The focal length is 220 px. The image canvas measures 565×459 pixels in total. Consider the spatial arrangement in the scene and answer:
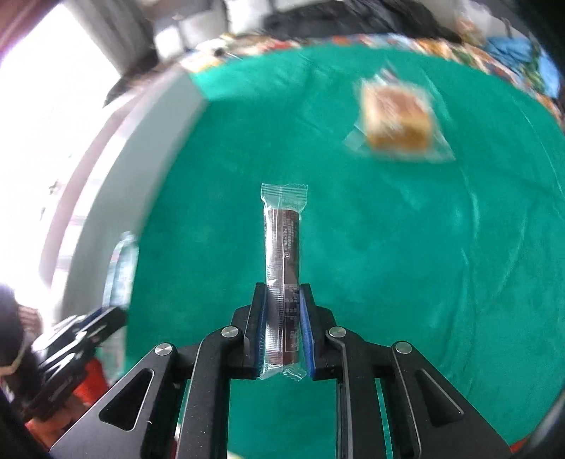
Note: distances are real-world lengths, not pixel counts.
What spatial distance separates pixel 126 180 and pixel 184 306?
0.20m

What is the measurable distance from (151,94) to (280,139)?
0.23 metres

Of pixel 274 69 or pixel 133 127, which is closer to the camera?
pixel 133 127

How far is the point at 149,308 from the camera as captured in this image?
0.22 meters

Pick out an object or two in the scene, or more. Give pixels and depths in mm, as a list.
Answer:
- dark bar [282,261]: 115 mm

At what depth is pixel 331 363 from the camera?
0.06 m

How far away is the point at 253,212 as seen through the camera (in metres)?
0.23

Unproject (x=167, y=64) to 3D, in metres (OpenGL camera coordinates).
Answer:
(-0.686, 1.039, -0.907)

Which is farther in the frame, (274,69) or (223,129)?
(274,69)

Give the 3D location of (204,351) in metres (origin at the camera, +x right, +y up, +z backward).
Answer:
(-0.025, -0.040, -0.063)

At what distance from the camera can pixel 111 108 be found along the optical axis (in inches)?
14.60

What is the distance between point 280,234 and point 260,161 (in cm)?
16.1

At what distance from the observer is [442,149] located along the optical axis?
0.17 metres

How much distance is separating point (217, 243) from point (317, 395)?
0.575 feet

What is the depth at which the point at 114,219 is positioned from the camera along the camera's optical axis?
0.24 m

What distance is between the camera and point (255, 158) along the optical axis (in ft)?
0.84

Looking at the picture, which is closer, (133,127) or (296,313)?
(296,313)

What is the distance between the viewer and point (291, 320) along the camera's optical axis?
106mm
